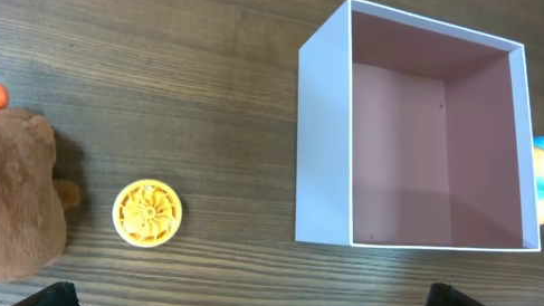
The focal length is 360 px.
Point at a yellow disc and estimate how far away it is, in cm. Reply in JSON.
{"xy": [146, 206], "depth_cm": 27.2}
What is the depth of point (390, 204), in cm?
37.2
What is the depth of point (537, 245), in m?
0.31
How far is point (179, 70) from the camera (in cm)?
32.3
